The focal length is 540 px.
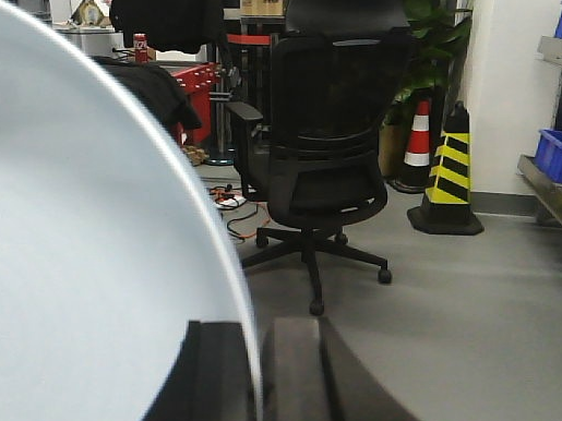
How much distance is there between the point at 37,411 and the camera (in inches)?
5.86

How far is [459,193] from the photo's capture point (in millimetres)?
2655

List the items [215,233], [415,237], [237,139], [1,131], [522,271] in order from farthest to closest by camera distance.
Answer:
[415,237] → [522,271] → [237,139] → [1,131] → [215,233]

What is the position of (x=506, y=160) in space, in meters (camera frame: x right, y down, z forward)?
(1.132, -0.251, 2.815)

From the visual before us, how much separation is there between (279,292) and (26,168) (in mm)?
1948

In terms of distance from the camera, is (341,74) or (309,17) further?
(341,74)

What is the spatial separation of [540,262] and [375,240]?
68.8cm

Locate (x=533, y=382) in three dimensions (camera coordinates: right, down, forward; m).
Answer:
(0.734, 0.503, 1.644)

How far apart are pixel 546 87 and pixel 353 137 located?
1.323 meters

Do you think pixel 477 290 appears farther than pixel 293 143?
Yes

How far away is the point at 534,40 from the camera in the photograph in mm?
2603

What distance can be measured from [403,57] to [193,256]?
1.780 meters

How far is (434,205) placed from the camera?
105.22 inches

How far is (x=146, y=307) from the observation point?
14.0 cm

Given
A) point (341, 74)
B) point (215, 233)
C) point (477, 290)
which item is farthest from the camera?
point (477, 290)

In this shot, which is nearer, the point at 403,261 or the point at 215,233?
the point at 215,233

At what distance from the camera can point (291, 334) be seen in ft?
0.340

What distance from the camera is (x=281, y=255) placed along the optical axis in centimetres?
214.9

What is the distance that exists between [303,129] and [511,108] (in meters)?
1.417

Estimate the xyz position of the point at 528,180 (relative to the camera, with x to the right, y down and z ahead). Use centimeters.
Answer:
(109.6, -13.4, 249.3)

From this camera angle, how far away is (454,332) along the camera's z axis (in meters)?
1.870

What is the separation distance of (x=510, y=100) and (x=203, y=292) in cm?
287.5

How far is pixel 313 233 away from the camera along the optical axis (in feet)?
7.234
